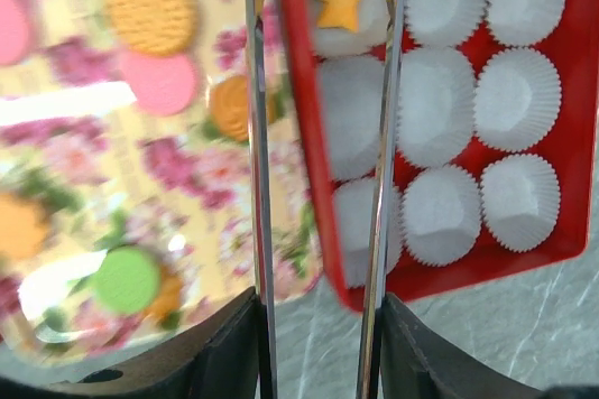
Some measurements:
<question>Measuring sideways from the floral tray @ 125,176, which edge of the frame, left or right, could a ruler reach only in the longest distance?</question>
<answer>right</answer>
<question>Were the green cookie @ 125,282 moved across to the gripper's other side, would it appear left of the gripper in the image?</question>
<answer>no</answer>
<question>Of right or left, which half of the picture lacks the orange cookie @ 153,15?</question>
<answer>right</answer>
<question>If a waterline drawn on the image rose steadily from its bottom edge, which of the green cookie @ 125,282 or the orange cookie @ 153,15 would it reach last?</question>
<answer>the orange cookie</answer>
